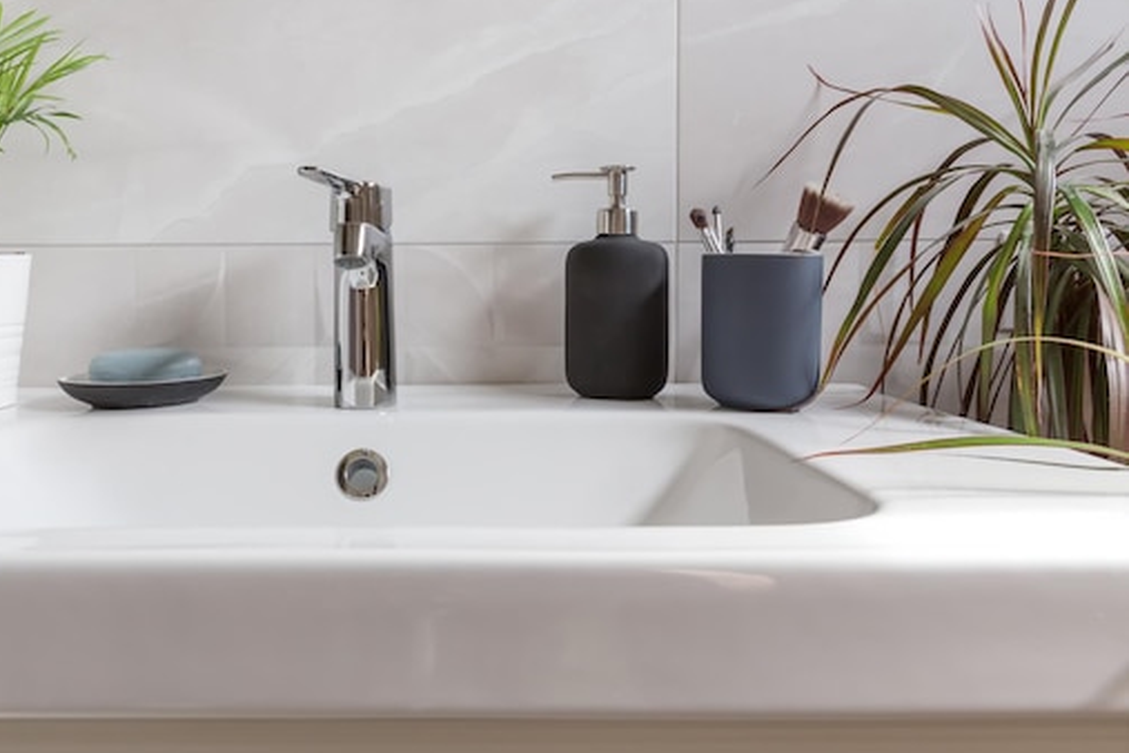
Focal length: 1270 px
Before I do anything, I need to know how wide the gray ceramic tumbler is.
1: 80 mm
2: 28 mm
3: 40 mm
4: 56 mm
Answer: 1
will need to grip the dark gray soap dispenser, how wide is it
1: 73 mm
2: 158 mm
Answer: 1
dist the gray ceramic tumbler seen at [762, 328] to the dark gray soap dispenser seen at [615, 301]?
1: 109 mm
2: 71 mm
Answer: 1
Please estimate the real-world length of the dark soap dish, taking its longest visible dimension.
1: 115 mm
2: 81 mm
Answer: 1
